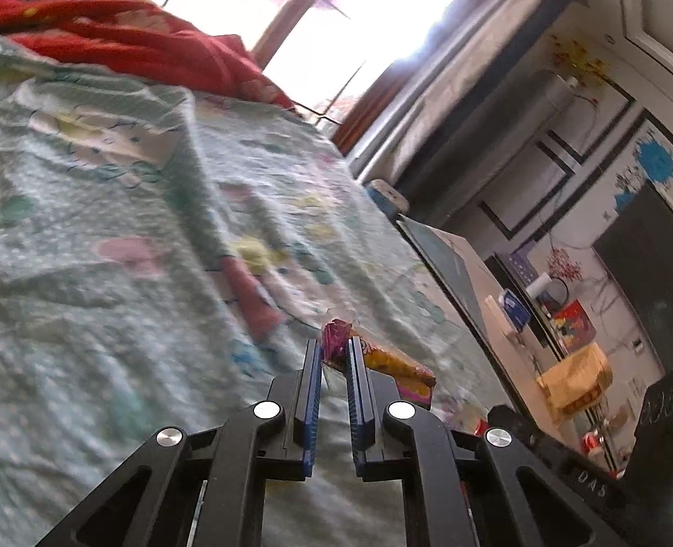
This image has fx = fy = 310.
The spot at (x=467, y=341) farther than the spot at (x=330, y=357) by? Give it in cm. Roughly is fine. Format: JSON
Answer:
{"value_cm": 20}
How far back from the lens is the spot at (x=270, y=435)? Give it in cm. Roughly is fine. Format: JSON
Answer:
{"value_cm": 7}
Quick one: the spot at (x=369, y=542) nearer the lens than the spot at (x=328, y=61)? Format: JSON
Answer:
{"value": true}
What distance is the spot at (x=528, y=194) from the camera at? Give it in cm. Roughly is fine. Format: JSON
Answer:
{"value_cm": 212}
is the spot at (x=264, y=15) closer than 90 cm to the camera
Format: JSON
Answer:
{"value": false}
Measure the spot at (x=330, y=357) to the spot at (x=270, y=435), straight line. Give it in cm. Roughly is fine. Format: JSON
Answer:
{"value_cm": 6}
Distance, the spot at (x=467, y=341) to the spot at (x=528, y=194)? Give it in cm. Roughly is fine. Format: JSON
Answer:
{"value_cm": 238}
